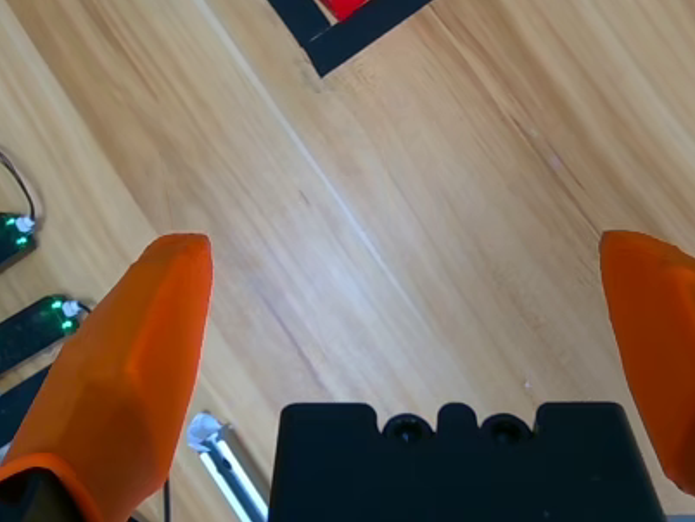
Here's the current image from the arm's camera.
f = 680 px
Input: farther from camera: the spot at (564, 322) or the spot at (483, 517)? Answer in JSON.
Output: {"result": "spot at (564, 322)"}
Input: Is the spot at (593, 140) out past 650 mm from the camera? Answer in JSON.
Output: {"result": false}
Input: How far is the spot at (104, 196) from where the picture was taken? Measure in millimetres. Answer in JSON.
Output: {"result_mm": 368}
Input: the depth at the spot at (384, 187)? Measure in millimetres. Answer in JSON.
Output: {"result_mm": 347}
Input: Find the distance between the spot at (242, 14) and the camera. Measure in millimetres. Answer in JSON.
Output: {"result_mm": 356}
